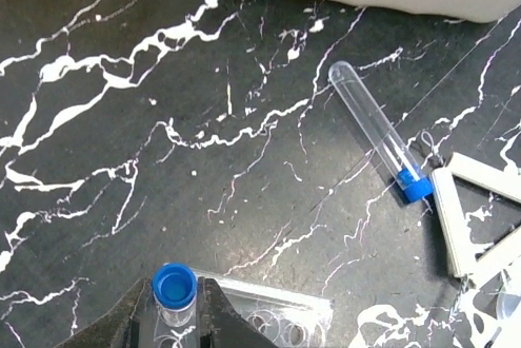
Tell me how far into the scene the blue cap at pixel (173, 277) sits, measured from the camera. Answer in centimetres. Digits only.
13.6
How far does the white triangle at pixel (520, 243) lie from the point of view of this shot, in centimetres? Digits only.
22.4
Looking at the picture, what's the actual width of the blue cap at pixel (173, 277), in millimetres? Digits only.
13
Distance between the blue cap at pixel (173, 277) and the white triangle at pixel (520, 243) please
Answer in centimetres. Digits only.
18.9
